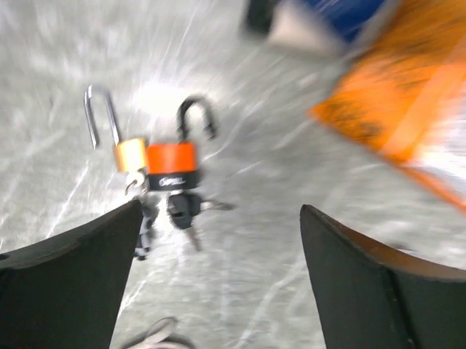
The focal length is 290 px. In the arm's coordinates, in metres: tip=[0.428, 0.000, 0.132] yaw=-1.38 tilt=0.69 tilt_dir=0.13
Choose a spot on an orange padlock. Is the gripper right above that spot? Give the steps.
Orange padlock: at (172, 161)
Spot straight below the gripper: (220, 168)
Error right in the picture ≈ -0.043 m
Error up in the picture ≈ 0.010 m
Picture right, in the arm's axes = (cos(yaw), sin(yaw)) = (cos(-1.38), sin(-1.38)) = (0.190, -0.982)
Picture up, in the arm's axes = (-sin(yaw), cos(yaw)) = (0.982, 0.190)
Move = error right × picture right + error up × picture up = -0.043 × (0.190, -0.982) + 0.010 × (0.982, 0.190) = (0.002, 0.044) m
Target = tip + move = (0.428, 0.000) + (0.002, 0.044) = (0.430, 0.044) m
Distance to move = √(0.002² + 0.044²) = 0.044 m
Lined up (within 0.02 m)? 0.044 ≥ 0.02, so no
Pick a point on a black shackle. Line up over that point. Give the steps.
Black shackle: at (211, 129)
Spot straight below the gripper: (220, 168)
Error right in the picture ≈ -0.009 m
Error up in the picture ≈ 0.038 m
Picture right, in the arm's axes = (cos(yaw), sin(yaw)) = (cos(-1.38), sin(-1.38)) = (0.190, -0.982)
Picture up, in the arm's axes = (-sin(yaw), cos(yaw)) = (0.982, 0.190)
Move = error right × picture right + error up × picture up = -0.009 × (0.190, -0.982) + 0.038 × (0.982, 0.190) = (0.036, 0.016) m
Target = tip + move = (0.428, 0.000) + (0.036, 0.016) = (0.464, 0.016) m
Distance to move = √(0.036² + 0.016²) = 0.039 m
Lined up before the move (within 0.02 m)? 0.039 ≥ 0.02, so no
